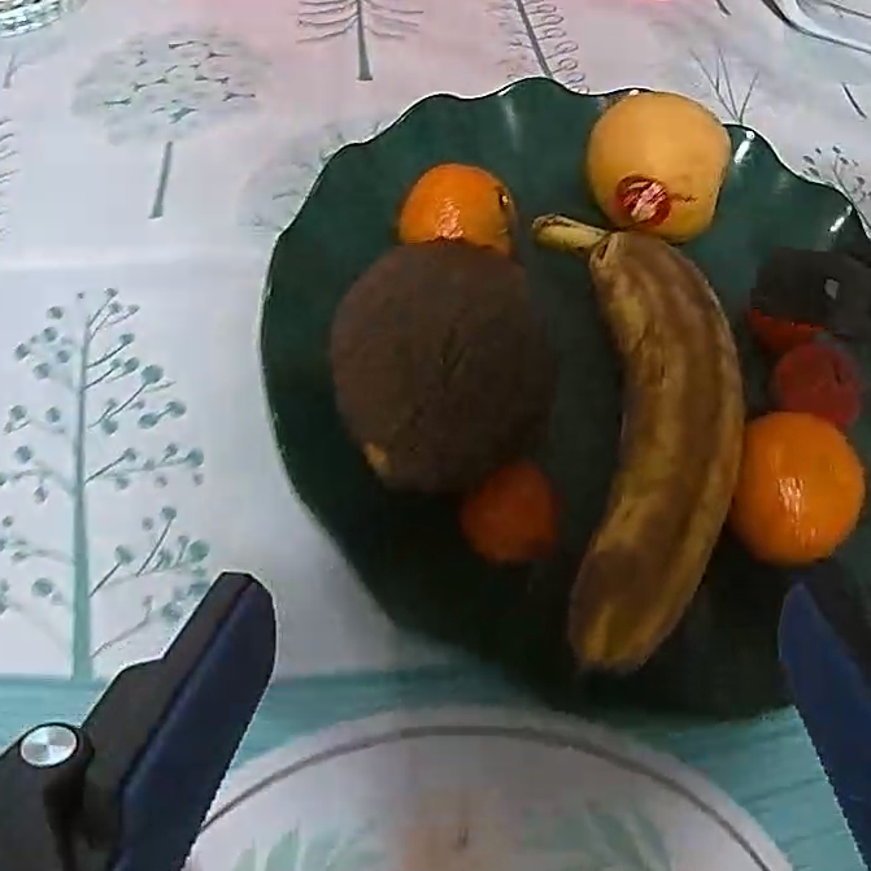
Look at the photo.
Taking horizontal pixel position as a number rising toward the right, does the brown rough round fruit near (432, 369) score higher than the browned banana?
no
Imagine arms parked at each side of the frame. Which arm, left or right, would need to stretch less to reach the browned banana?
right
